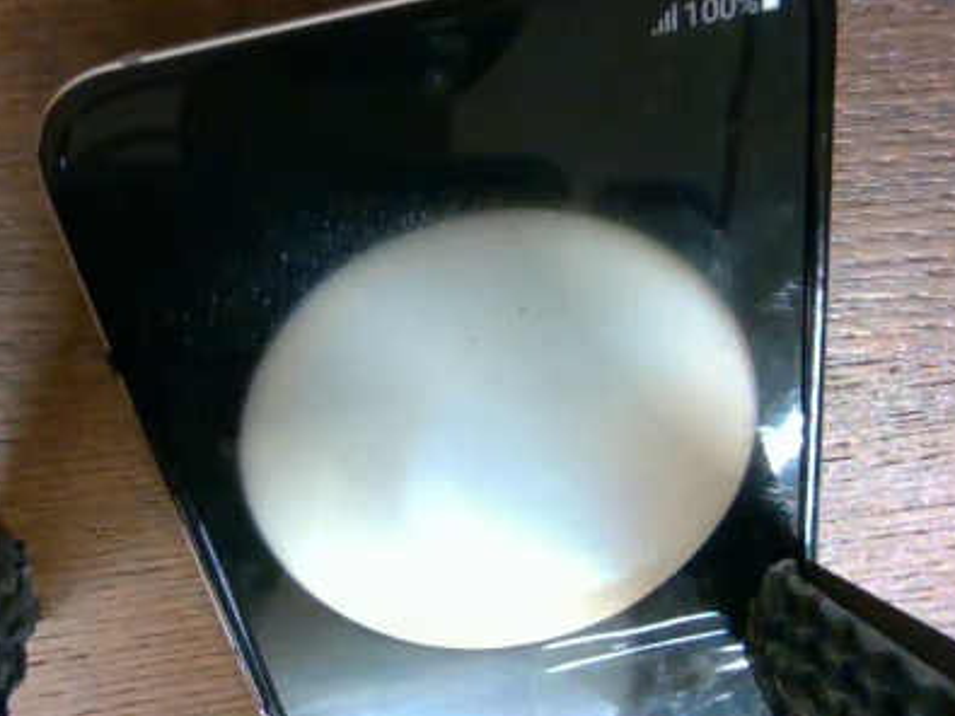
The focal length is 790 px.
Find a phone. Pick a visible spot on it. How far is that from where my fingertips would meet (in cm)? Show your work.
Where the fingertips would meet: at (399, 597), depth ≈ 9.5 cm
Phone: at (595, 83), depth ≈ 7.2 cm
Forward = object depth − fingertip depth = 7.2 − 9.5 = -2.3 cm
Right of the fingertips ≈ 1.8 cm
Down from the fingertips ≈ -5.5 cm
Total distance = √(forward² + right² + down²) = √((-2.3)² + 1.8² + (-5.5)²) = 6.2 cm
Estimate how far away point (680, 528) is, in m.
0.094
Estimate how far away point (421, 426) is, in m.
0.085
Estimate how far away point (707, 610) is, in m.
0.100
